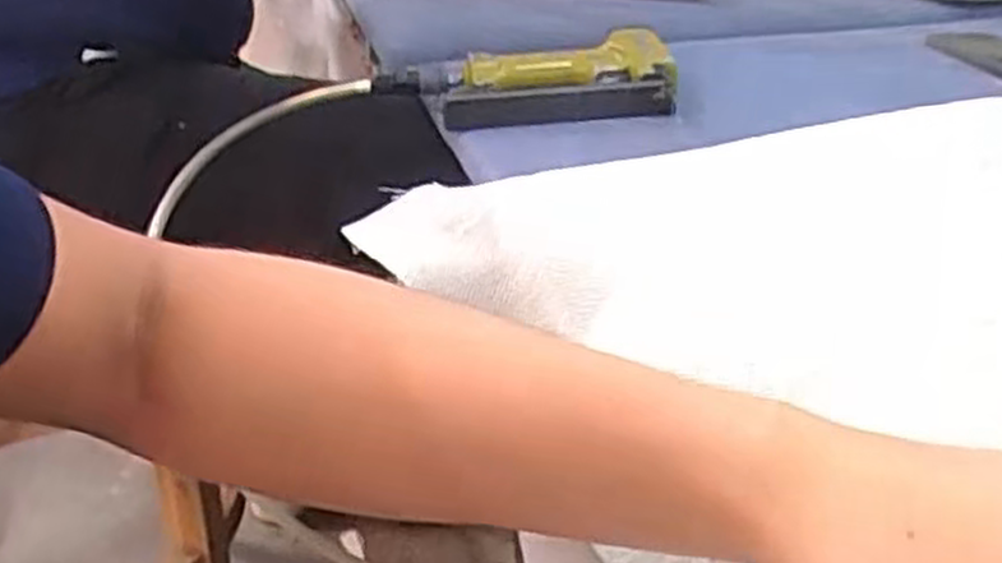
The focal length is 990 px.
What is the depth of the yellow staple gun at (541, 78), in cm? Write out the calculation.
Endpoints: (371, 90), (676, 67)
True size: about 24.7 cm
Size in pixels = sqrt((676 - 371)^2 + (90 - 67)^2) = 306 px
Depth = focal length * true size / size in pixels = 990 * 24.7 / 306 = 79.9 cm
